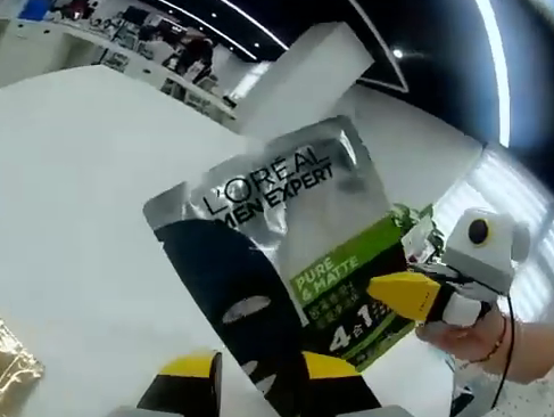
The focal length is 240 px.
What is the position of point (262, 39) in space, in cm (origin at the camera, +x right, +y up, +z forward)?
(-22.8, 386.9, 447.8)

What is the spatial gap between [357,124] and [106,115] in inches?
136.46

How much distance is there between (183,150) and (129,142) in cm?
12.4

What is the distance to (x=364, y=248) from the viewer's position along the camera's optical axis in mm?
125

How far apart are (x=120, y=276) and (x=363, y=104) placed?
12.817 feet

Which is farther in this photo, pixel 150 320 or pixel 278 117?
pixel 278 117

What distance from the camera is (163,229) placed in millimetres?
102

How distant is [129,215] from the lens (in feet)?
0.563

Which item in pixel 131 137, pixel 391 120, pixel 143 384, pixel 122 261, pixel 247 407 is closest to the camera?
pixel 143 384

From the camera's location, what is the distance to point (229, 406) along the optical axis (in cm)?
10.1

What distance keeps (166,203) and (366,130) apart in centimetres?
345.5

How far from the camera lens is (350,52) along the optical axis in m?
2.465

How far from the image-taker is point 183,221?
10.5 cm

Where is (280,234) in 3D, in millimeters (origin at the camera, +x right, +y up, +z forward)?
(2, -12, 116)

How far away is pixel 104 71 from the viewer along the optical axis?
50.9 cm

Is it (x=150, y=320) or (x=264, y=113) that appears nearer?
(x=150, y=320)

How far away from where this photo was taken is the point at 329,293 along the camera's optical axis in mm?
121

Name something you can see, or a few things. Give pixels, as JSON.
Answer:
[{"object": "white table", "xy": [41, 181]}]
